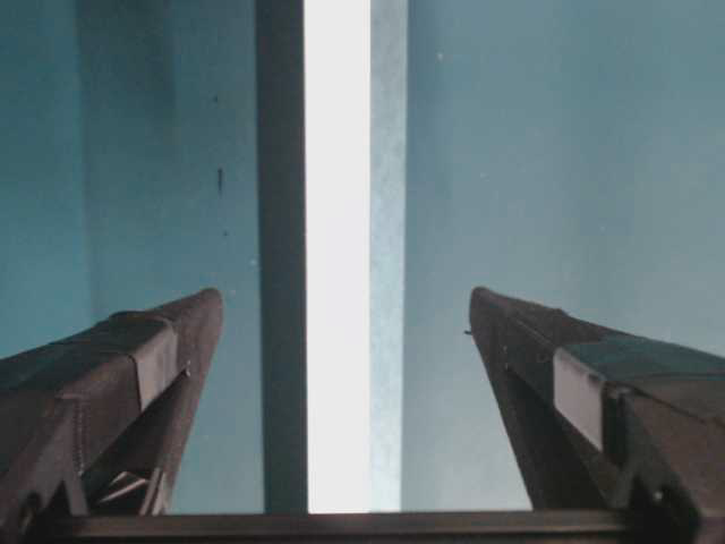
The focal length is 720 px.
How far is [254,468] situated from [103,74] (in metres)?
0.127

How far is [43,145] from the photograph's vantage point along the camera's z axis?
21.0 cm

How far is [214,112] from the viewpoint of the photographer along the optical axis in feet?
0.685

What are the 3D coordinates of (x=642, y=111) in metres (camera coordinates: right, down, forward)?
(0.083, -0.044, 0.204)

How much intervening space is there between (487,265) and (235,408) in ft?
0.291

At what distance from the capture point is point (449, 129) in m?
0.207

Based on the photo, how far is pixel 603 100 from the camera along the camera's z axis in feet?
0.671

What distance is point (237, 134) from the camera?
210mm

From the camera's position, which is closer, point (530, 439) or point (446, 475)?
point (530, 439)

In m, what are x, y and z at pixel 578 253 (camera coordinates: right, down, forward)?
(0.067, -0.004, 0.212)

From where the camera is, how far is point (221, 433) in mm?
224

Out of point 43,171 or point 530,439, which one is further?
point 43,171

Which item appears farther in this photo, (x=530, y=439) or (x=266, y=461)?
(x=266, y=461)

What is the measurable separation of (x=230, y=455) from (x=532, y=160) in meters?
0.128

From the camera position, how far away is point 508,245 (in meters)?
0.212

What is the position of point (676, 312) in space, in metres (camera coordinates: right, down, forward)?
(0.097, 0.013, 0.213)

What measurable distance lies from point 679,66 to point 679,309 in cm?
7.0

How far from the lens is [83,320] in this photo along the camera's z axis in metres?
0.218

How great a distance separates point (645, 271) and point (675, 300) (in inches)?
0.51

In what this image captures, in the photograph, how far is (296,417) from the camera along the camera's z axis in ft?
0.728

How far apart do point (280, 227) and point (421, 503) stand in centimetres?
9.8
